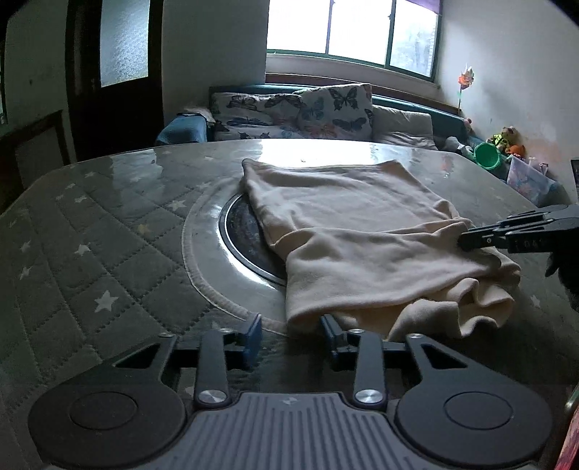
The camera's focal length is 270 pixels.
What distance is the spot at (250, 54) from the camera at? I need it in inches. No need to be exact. About 61 inches
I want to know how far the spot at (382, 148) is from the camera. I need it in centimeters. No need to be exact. About 60 centimeters
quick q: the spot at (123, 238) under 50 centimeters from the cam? Yes
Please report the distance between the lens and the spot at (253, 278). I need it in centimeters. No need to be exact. About 23 centimeters
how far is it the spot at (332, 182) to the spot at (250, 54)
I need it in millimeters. About 1821 millimeters
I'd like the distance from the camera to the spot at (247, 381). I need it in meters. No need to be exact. About 0.15 meters
